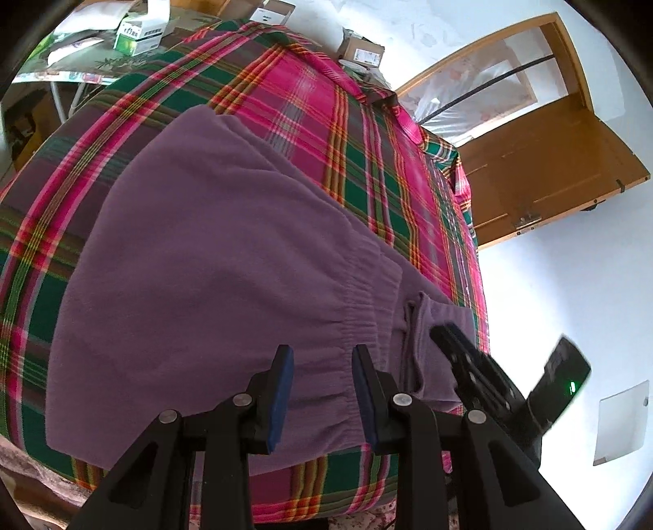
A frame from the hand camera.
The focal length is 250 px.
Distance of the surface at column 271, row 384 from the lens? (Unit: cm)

9.3 centimeters

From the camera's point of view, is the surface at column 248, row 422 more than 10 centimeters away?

no

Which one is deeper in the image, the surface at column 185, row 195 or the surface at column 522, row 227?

the surface at column 522, row 227

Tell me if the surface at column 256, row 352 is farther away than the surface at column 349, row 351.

no

